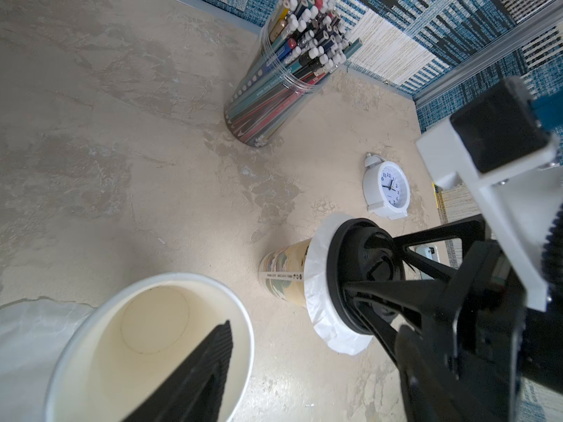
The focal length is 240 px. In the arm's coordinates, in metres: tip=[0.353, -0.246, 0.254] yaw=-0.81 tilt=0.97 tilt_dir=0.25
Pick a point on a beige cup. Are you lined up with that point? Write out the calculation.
Beige cup: pixel (282, 264)
Going straight down, the gripper lands at: (252, 323)
Offset right in the image ≈ 0.068 m
Offset up in the image ≈ 0.046 m
Image right, in the arm's axes = (cos(yaw), sin(yaw)) = (cos(-0.81), sin(-0.81)) = (0.689, -0.724)
Image up, in the arm's axes = (-sin(yaw), cos(yaw)) = (0.724, 0.689)
Move = offset right × image right + offset up × image up = 0.068 × (0.689, -0.724) + 0.046 × (0.724, 0.689) = (0.080, -0.018) m
New position = tip + move = (0.353, -0.246) + (0.080, -0.018) = (0.433, -0.264) m
Distance to move = √(0.080² + (-0.018)²) = 0.082 m
Lined up (within 0.02 m)? 0.082 ≥ 0.02, so no
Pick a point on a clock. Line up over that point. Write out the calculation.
Clock: pixel (385, 182)
Going straight down, the gripper lands at: (252, 323)
Offset right in the image ≈ 0.323 m
Offset up in the image ≈ 0.222 m
Image right, in the arm's axes = (cos(yaw), sin(yaw)) = (cos(-0.81), sin(-0.81)) = (0.689, -0.724)
Image up, in the arm's axes = (-sin(yaw), cos(yaw)) = (0.724, 0.689)
Move = offset right × image right + offset up × image up = 0.323 × (0.689, -0.724) + 0.222 × (0.724, 0.689) = (0.383, -0.081) m
New position = tip + move = (0.353, -0.246) + (0.383, -0.081) = (0.736, -0.327) m
Distance to move = √(0.383² + (-0.081)²) = 0.391 m
Lined up before the move (within 0.02 m)? 0.391 ≥ 0.02, so no
